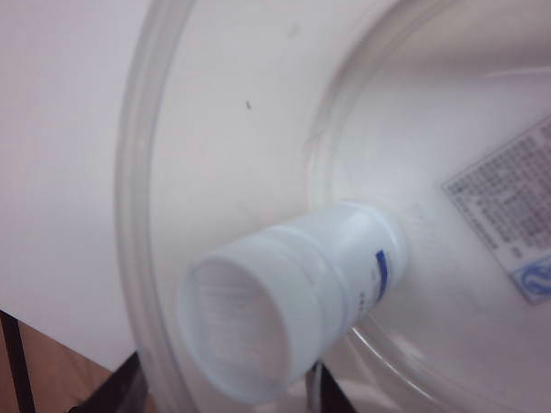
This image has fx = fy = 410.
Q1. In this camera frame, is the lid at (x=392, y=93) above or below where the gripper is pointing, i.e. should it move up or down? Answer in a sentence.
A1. Head up to aim at the lid at (x=392, y=93).

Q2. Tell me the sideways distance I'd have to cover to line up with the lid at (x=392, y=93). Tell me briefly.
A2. Close to 1.7 inches right.

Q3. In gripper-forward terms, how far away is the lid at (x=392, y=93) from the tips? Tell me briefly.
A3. 2.1 inches more.

